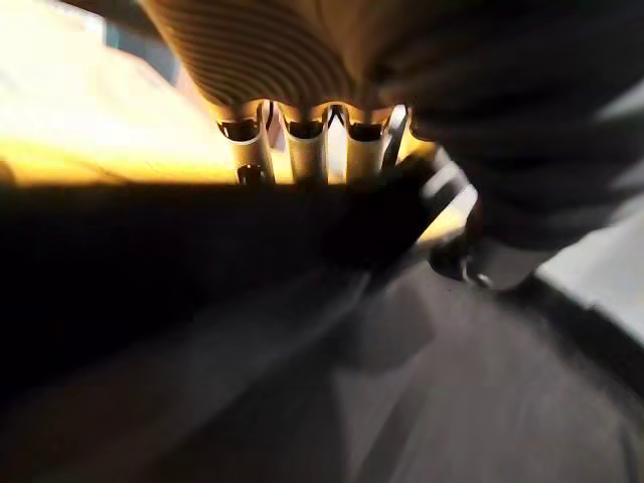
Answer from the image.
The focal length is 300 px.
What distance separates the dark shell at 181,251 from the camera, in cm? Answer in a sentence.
That's 10.9 cm.
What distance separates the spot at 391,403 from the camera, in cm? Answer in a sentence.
That's 13.4 cm.
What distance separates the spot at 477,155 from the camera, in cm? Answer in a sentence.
That's 7.5 cm.
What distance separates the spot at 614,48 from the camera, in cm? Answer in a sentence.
That's 4.6 cm.
